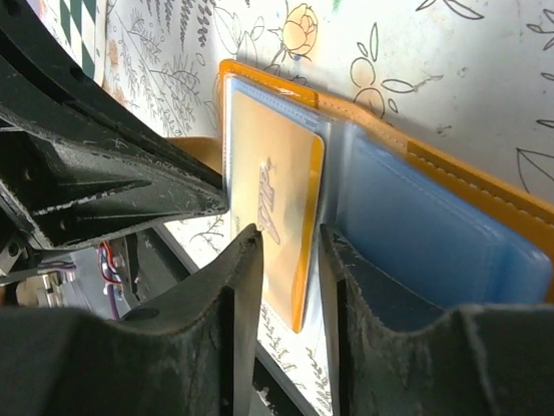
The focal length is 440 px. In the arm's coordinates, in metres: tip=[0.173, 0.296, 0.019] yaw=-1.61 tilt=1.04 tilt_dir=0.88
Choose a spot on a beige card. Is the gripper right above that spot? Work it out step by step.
Beige card: at (274, 185)
Where the gripper would land: (295, 232)
Error right in the image ≈ -0.012 m
Error up in the image ≈ 0.014 m
Image right, in the arm's axes = (cos(yaw), sin(yaw)) = (cos(-1.61), sin(-1.61)) = (-0.039, -0.999)
Image up, in the arm's axes = (-sin(yaw), cos(yaw)) = (0.999, -0.039)
Move = error right * image right + error up * image up = -0.012 * (-0.039, -0.999) + 0.014 * (0.999, -0.039) = (0.014, 0.011) m
New position = tip + move = (0.173, 0.296) + (0.014, 0.011) = (0.187, 0.307) m
Length of the move = sqrt(0.014^2 + 0.011^2) = 0.018 m
Lined up (within 0.02 m)? 0.018 < 0.02, so yes
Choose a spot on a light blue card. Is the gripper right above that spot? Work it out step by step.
Light blue card: at (435, 226)
Where the gripper would land: (295, 232)
Error right in the image ≈ 0.055 m
Error up in the image ≈ 0.022 m
Image right, in the arm's axes = (cos(yaw), sin(yaw)) = (cos(-1.61), sin(-1.61)) = (-0.039, -0.999)
Image up, in the arm's axes = (-sin(yaw), cos(yaw)) = (0.999, -0.039)
Move = error right * image right + error up * image up = 0.055 * (-0.039, -0.999) + 0.022 * (0.999, -0.039) = (0.020, -0.056) m
New position = tip + move = (0.173, 0.296) + (0.020, -0.056) = (0.193, 0.240) m
Length of the move = sqrt(0.020^2 + (-0.056)^2) = 0.059 m
Lined up (within 0.02 m)? 0.059 >= 0.02, so no
